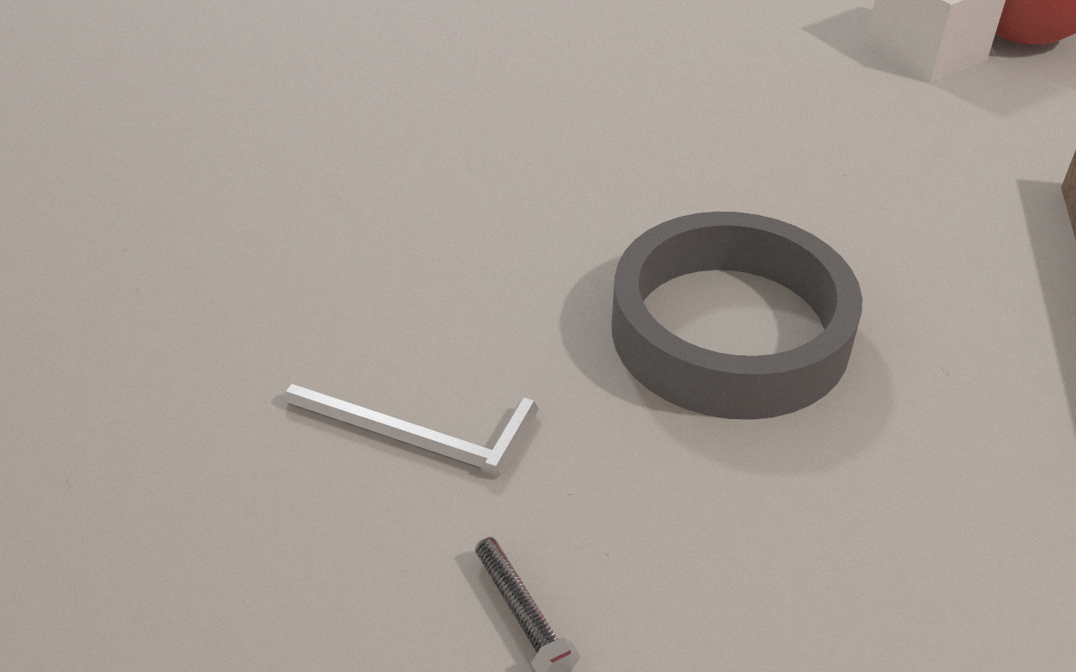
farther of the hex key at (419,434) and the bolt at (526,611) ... the hex key
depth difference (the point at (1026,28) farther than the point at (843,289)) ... 15.4 centimeters
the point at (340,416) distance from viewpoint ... 41.9 centimeters
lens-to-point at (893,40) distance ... 60.4 centimeters
